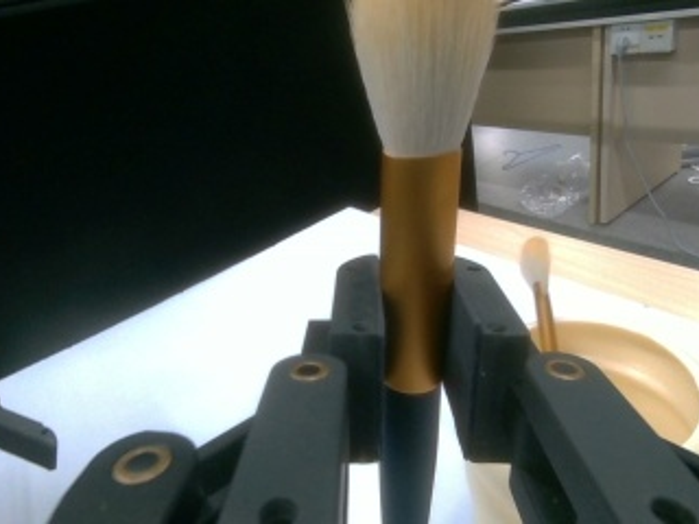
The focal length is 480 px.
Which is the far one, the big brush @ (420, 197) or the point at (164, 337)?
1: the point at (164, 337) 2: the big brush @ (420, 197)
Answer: 1
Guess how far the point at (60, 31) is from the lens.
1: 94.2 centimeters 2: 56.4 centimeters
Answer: 1
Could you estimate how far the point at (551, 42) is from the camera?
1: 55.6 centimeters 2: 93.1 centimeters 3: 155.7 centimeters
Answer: 3
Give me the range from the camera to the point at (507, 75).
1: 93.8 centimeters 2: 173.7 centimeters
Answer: 2
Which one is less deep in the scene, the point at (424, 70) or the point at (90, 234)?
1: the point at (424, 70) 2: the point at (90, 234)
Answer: 1
